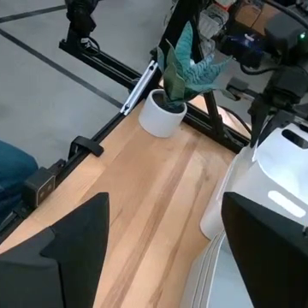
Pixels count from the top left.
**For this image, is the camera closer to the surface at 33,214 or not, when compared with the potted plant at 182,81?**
yes

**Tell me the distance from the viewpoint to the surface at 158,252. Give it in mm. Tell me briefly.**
The depth of the surface at 158,252 is 452 millimeters.

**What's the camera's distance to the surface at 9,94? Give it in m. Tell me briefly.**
Looking through the camera, the surface at 9,94 is about 1.699 meters away.

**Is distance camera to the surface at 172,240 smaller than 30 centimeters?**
no

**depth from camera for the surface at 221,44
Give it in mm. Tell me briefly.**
The range from the camera to the surface at 221,44 is 3441 millimeters.

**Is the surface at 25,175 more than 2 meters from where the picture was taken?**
no

